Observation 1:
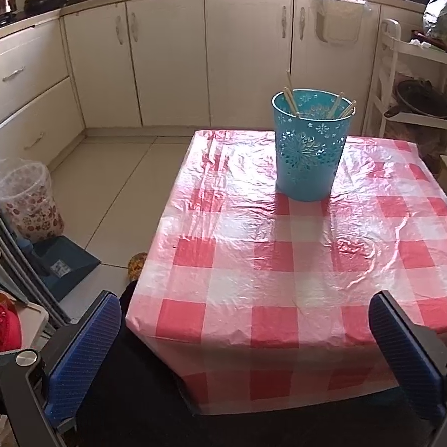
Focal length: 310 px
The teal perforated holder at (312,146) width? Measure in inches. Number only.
4.3

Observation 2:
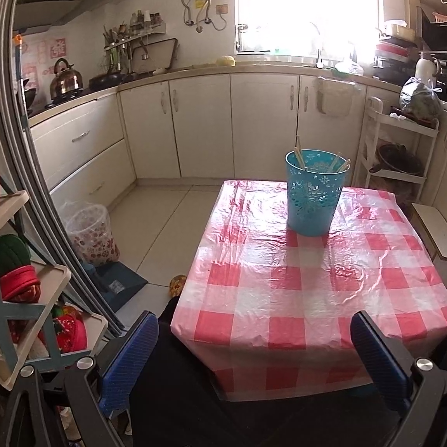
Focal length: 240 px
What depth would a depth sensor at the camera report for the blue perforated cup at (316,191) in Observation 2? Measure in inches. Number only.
17.0

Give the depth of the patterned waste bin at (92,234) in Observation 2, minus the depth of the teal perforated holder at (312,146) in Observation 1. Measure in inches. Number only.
16.5

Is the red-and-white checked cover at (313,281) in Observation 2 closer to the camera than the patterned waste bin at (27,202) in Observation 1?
yep

